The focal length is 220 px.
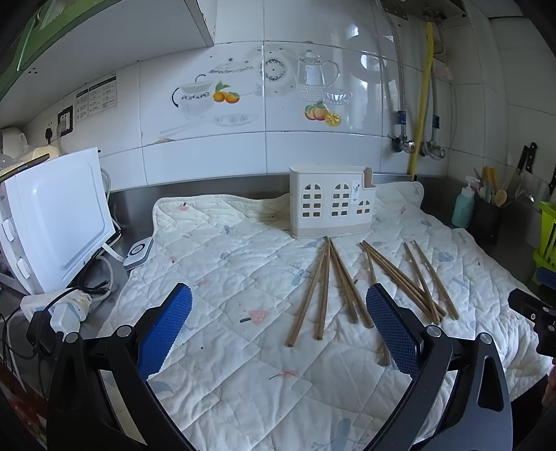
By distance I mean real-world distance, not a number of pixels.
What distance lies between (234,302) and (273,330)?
74 mm

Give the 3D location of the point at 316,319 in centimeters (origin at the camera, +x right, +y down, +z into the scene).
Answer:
(4.9, 12.1, 25.8)

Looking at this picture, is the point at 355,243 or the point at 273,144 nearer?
the point at 355,243

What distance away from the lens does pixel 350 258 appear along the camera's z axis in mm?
384

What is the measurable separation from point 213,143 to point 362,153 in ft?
1.322

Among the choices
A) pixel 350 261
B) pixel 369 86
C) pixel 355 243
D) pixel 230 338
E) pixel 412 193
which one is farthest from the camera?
pixel 412 193

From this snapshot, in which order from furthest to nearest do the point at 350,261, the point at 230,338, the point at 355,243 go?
1. the point at 355,243
2. the point at 350,261
3. the point at 230,338

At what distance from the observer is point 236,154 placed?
0.514 meters

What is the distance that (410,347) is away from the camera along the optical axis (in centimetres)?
5.9

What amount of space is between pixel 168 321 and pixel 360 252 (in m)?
0.382

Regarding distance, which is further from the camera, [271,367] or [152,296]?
[152,296]

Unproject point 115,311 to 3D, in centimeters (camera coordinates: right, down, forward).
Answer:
(-25.1, 13.4, 24.4)

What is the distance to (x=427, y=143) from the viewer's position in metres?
0.530

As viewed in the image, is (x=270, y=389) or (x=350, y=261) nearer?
(x=270, y=389)

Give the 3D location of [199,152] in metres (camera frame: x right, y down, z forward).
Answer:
(-0.198, -0.183, 0.497)

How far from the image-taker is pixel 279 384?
175 mm

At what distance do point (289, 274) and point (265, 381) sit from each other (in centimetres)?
18.8

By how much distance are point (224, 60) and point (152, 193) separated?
391 mm

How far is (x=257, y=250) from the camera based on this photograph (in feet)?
1.369

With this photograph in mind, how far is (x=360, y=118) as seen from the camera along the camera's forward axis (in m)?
0.508

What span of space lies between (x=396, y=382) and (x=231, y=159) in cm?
54.5

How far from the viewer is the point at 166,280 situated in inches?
12.78

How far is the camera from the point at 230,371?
189 mm
